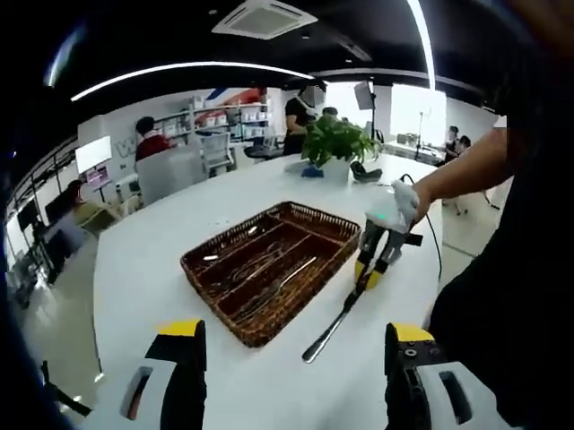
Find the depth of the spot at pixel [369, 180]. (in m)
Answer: 0.833 metres
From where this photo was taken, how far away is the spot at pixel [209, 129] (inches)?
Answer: 170.1 inches
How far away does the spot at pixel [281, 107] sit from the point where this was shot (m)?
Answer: 5.352 metres
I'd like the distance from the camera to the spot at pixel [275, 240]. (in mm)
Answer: 461 millimetres
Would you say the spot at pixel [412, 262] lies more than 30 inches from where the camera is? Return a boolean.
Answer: False
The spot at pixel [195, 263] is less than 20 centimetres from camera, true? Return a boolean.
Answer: False
